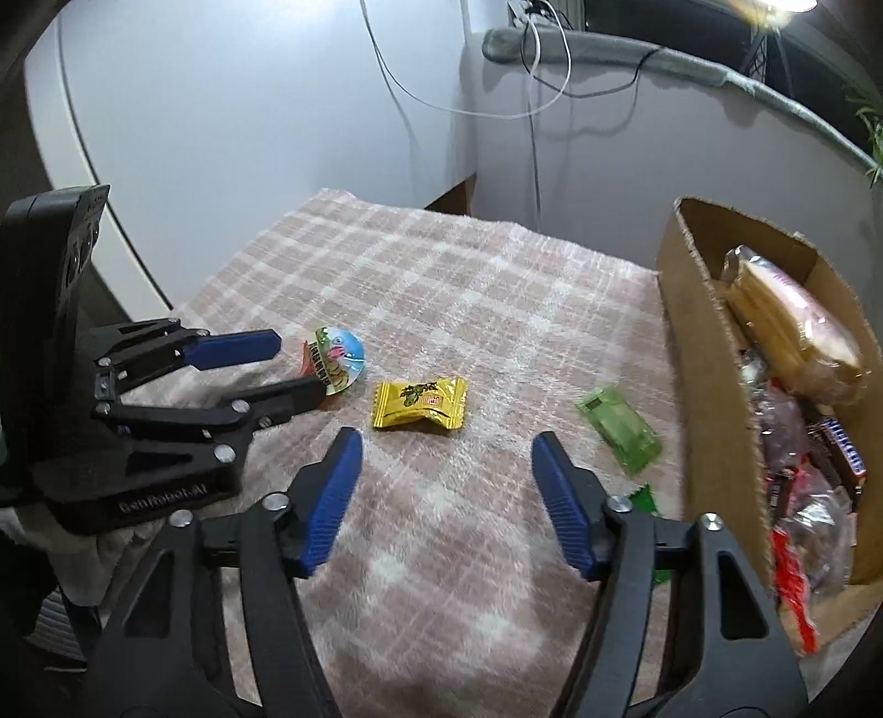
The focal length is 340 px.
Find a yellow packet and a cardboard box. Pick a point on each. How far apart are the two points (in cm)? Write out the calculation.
Yellow packet: at (400, 402), depth ≈ 15.8 cm
Cardboard box: at (724, 459), depth ≈ 8.8 cm
Gap in the image plane ≈ 12.5 cm
Depth gap = 15.8 - 8.8 = 7.0 cm
Distance = √(gap in the image plane² + depth gap²) = √(12.5² + 7.0²) = 14.3 cm
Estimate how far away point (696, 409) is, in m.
0.12
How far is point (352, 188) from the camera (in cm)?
41.1
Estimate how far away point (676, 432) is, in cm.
13.6
